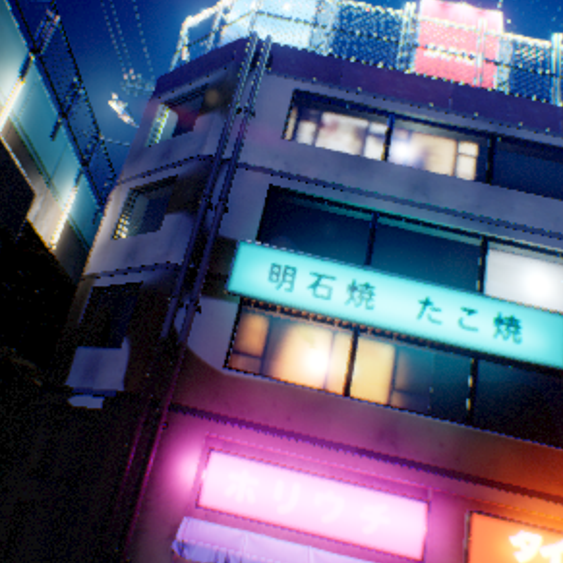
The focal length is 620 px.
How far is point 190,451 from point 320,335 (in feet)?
12.8

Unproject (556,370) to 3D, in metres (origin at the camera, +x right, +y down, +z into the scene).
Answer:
(6.11, 1.89, 14.21)

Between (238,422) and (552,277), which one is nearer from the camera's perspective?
(238,422)

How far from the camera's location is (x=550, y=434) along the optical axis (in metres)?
14.4

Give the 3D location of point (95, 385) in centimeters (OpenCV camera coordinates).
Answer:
(-421, 228, 1426)

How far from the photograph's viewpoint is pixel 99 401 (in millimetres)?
13915

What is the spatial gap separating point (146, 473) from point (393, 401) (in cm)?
558

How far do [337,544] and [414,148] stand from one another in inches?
388

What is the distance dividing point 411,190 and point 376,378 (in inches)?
185

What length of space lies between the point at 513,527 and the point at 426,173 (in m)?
8.12

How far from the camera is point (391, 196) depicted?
15355 millimetres

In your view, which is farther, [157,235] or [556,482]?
[157,235]

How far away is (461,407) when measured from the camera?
1447cm

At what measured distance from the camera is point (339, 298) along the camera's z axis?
562 inches

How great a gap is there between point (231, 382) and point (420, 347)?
4.55m

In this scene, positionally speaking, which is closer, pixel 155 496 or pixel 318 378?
pixel 155 496

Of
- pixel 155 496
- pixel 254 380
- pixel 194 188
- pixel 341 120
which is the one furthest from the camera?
pixel 341 120

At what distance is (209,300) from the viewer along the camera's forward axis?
14.1 meters

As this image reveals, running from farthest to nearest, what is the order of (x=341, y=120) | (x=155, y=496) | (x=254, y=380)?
(x=341, y=120) → (x=254, y=380) → (x=155, y=496)

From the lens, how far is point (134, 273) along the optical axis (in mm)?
15145

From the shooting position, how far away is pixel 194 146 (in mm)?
15785

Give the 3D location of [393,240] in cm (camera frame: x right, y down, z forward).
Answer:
(283, -110, 1568)

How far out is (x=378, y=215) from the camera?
1527cm
